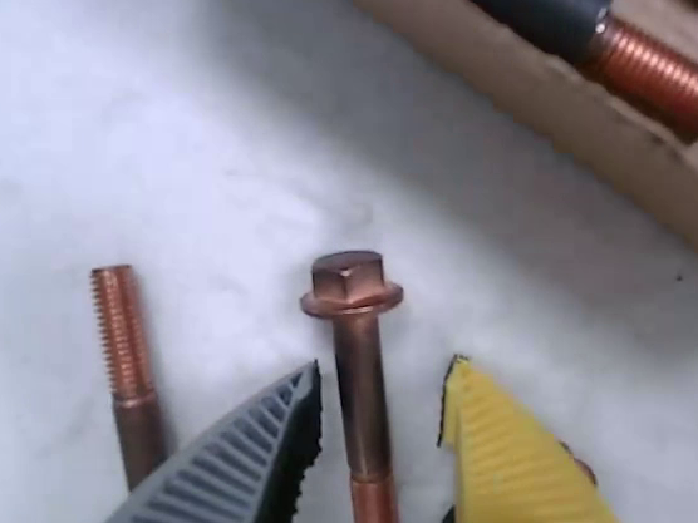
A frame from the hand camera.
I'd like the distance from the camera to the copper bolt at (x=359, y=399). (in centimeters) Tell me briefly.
Close to 11.0 cm.
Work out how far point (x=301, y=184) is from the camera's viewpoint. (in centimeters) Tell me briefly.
Looks like 11.1 cm.
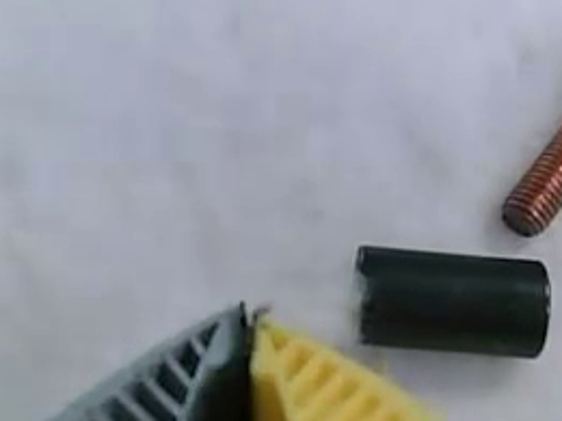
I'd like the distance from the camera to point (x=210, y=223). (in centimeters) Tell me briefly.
Close to 19.0 cm.
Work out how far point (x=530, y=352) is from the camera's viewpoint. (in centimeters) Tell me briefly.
Looks like 17.2 cm.
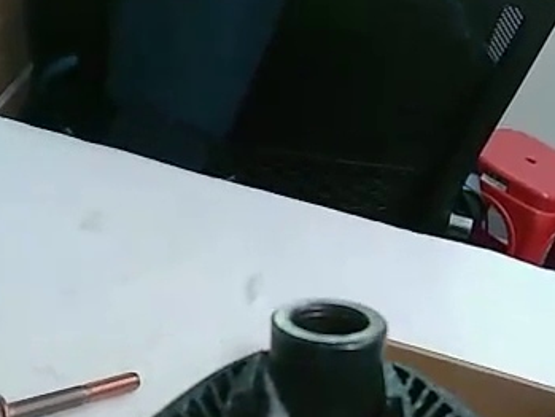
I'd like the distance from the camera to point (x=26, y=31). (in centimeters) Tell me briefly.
Close to 147.4 cm.
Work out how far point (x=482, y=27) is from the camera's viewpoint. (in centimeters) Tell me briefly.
Looks like 59.3 cm.
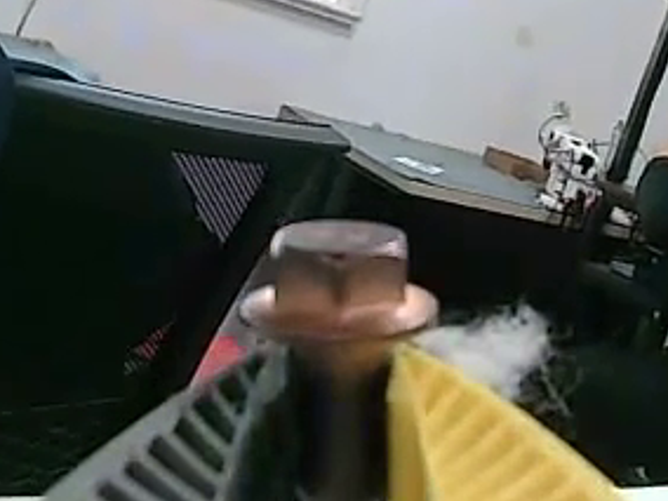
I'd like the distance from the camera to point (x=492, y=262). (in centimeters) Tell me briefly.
Close to 206.5 cm.
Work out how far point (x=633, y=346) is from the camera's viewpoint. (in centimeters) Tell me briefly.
Looks like 181.5 cm.
